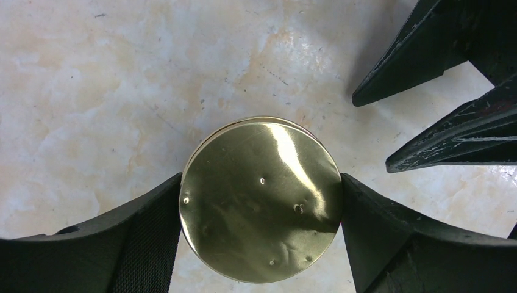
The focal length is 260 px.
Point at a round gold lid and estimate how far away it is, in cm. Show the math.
Location: (261, 196)
Edge pixels: (180, 200), (341, 200)
Size in pixels = 341 - 180 = 161 px
Actual size ≈ 7.9 cm
Depth = focal length · actual size / size in pixels = 260 · 7.9 / 161 = 12.8 cm
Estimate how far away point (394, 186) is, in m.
0.208
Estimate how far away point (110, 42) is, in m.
0.173
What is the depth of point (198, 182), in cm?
12.3
